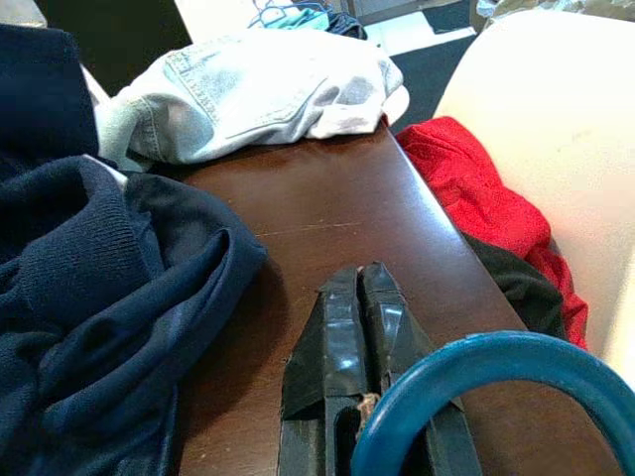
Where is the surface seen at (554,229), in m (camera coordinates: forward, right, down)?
(0.248, 0.147, -0.002)

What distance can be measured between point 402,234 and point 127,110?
22.2cm

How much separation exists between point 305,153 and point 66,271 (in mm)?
181

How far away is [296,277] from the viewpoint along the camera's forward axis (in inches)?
7.38

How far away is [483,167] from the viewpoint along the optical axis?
1.031 feet

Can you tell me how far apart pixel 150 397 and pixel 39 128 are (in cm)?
18.1

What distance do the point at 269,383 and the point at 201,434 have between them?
28 millimetres

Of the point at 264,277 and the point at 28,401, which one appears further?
the point at 264,277

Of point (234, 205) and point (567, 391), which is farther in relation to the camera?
point (234, 205)

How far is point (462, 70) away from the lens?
35.2 cm

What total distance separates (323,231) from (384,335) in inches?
5.64

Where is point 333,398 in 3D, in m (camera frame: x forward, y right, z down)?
(0.060, 0.003, 0.025)

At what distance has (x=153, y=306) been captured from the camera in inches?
5.45

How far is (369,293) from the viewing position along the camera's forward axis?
0.083 m

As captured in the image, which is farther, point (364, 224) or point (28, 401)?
point (364, 224)

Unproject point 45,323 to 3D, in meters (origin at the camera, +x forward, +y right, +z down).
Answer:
(0.139, -0.094, 0.032)

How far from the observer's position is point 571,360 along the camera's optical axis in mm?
59

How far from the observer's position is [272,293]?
0.604 ft

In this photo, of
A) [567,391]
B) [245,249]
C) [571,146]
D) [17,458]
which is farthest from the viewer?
[571,146]

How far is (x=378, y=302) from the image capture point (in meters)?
0.079

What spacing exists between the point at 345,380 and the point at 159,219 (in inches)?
7.32

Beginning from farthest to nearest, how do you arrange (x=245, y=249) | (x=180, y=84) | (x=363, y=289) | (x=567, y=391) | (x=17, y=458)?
1. (x=180, y=84)
2. (x=245, y=249)
3. (x=17, y=458)
4. (x=363, y=289)
5. (x=567, y=391)

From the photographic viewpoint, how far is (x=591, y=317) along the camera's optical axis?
0.225 metres
